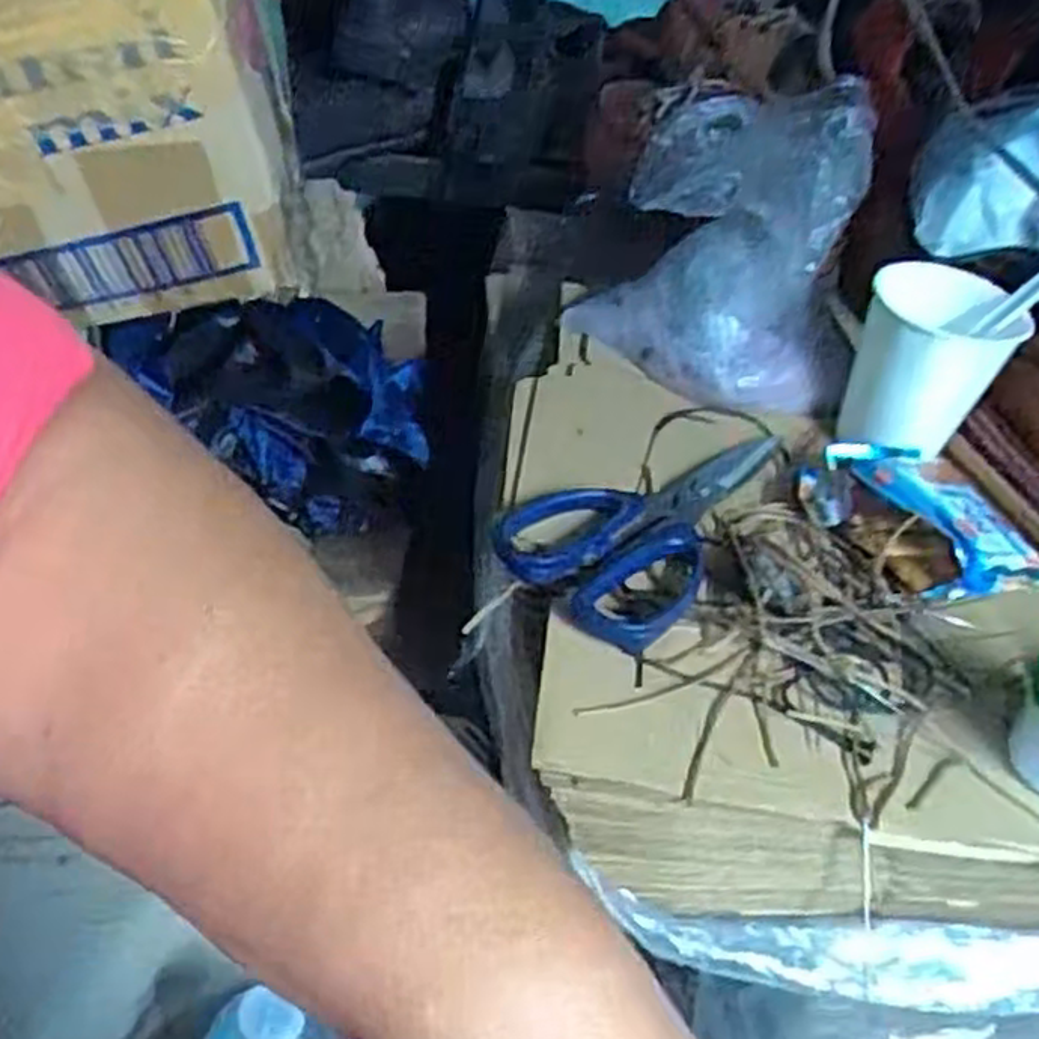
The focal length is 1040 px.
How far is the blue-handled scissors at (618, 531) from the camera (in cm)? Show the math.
Edge pixels: (495, 525), (778, 450)
Real size across the view ≈ 13.2 cm
Size in pixels = √((778 - 495)² + (525 - 450)²) = 293 px
Depth = focal length × real size / size in pixels = 1040 × 13.2 / 293 = 46.9 cm
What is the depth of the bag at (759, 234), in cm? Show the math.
Edge pixels: (748, 101), (748, 413)
Real size across the view ≈ 15.8 cm
Size in pixels = 413 - 101 = 312 px
Depth = focal length × real size / size in pixels = 1040 × 15.8 / 312 = 52.7 cm
